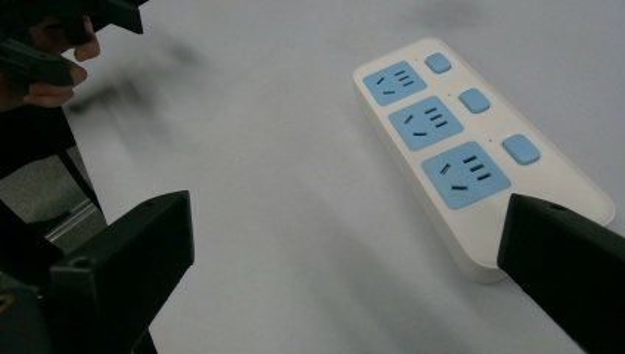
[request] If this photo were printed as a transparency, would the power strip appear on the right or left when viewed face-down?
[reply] left
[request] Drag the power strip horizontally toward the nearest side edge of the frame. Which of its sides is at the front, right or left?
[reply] right
